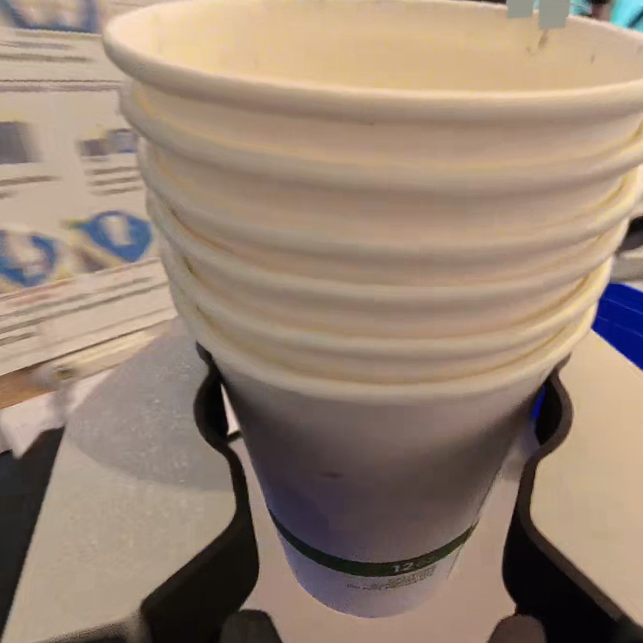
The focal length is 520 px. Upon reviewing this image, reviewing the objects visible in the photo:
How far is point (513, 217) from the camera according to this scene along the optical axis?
2.45 inches

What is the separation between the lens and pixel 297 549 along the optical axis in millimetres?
134

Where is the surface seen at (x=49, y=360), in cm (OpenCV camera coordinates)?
(-16.8, 2.6, 35.8)

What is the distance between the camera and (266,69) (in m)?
0.120

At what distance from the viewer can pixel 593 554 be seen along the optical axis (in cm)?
6.3

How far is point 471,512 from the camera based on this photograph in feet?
0.389

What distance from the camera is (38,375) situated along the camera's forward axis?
1.148ft

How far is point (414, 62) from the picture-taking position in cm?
12.5

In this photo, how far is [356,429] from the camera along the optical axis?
0.087 metres

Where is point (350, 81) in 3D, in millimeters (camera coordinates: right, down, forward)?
(9, -58, 128)

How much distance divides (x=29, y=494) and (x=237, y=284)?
0.139 feet

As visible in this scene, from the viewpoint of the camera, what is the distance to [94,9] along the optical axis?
0.369m

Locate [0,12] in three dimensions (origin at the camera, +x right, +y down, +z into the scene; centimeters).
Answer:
(-17.9, -17.7, 33.7)
